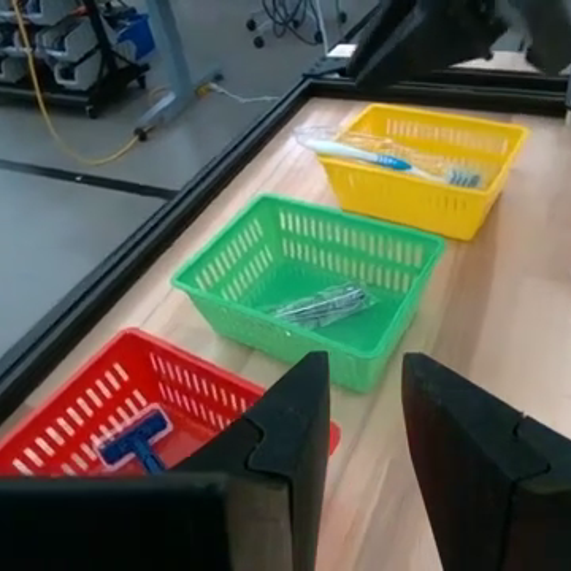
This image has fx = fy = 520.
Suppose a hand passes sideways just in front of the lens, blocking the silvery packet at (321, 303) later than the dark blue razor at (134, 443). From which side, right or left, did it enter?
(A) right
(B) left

(B)

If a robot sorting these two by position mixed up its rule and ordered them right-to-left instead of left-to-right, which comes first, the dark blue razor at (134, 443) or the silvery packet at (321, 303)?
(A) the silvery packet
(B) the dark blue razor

(A)

